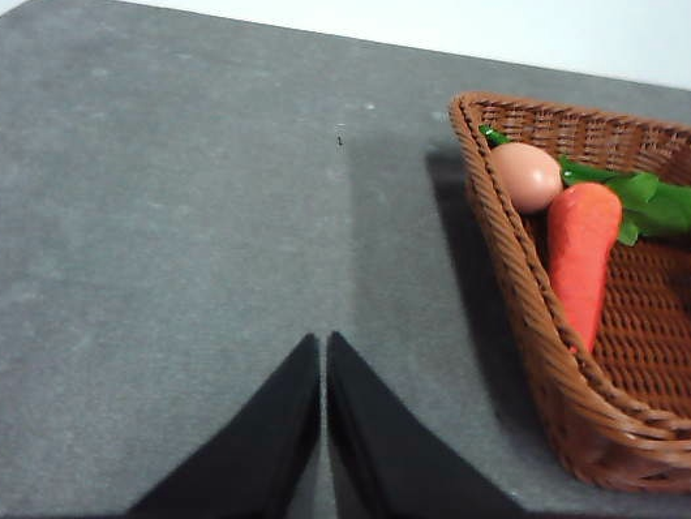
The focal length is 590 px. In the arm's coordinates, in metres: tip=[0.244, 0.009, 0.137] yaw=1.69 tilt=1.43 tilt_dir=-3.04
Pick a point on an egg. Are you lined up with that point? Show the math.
Egg: at (527, 176)
Where the gripper would land if lowered straight down: below the picture
Error right in the picture ≈ 0.137 m
Error up in the picture ≈ 0.244 m
Picture right, in the arm's axes = (cos(yaw), sin(yaw)) = (cos(1.69), sin(1.69)) = (-0.119, 0.993)
Picture up, in the arm's axes = (-sin(yaw), cos(yaw)) = (-0.993, -0.119)
Move = error right · picture right + error up · picture up = 0.137 · (-0.119, 0.993) + 0.244 · (-0.993, -0.119) = (-0.259, 0.107) m
Goal = tip + move = (0.244, 0.009) + (-0.259, 0.107) = (-0.015, 0.116) m
Length of the move = √((-0.259)² + 0.107²) = 0.280 m
Lined up (within 0.02 m)? 0.280 ≥ 0.02, so no
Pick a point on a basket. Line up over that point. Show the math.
Basket: at (510, 218)
Where the gripper would land if lowered straight down: below the picture
Error right in the picture ≈ 0.097 m
Error up in the picture ≈ 0.157 m
Picture right, in the arm's axes = (cos(yaw), sin(yaw)) = (cos(1.69), sin(1.69)) = (-0.119, 0.993)
Picture up, in the arm's axes = (-sin(yaw), cos(yaw)) = (-0.993, -0.119)
Move = error right · picture right + error up · picture up = 0.097 · (-0.119, 0.993) + 0.157 · (-0.993, -0.119) = (-0.167, 0.078) m
Goal = tip + move = (0.244, 0.009) + (-0.167, 0.078) = (0.077, 0.087) m
Length of the move = √((-0.167)² + 0.078²) = 0.184 m
Lined up before moving (within 0.02 m)? 0.184 ≥ 0.02, so no
